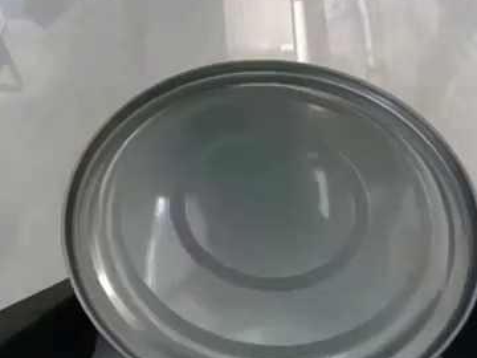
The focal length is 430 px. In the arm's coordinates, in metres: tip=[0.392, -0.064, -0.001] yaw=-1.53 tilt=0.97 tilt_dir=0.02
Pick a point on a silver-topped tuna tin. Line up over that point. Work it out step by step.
Silver-topped tuna tin: pixel (272, 235)
Spot straight below the gripper: (265, 288)
Offset right in the picture ≈ -0.001 m
Offset up in the picture ≈ 0.002 m
Picture right, in the arm's axes = (cos(yaw), sin(yaw)) = (cos(-1.53), sin(-1.53)) = (0.041, -0.999)
Picture up, in the arm's axes = (-sin(yaw), cos(yaw)) = (0.999, 0.041)
Move = offset right · picture right + offset up · picture up = -0.001 · (0.041, -0.999) + 0.002 · (0.999, 0.041) = (0.002, 0.001) m
Target = tip + move = (0.392, -0.064) + (0.002, 0.001) = (0.394, -0.063) m
Distance to move = √(0.002² + 0.001²) = 0.002 m
Lined up already (within 0.02 m)? 0.002 < 0.02, so yes
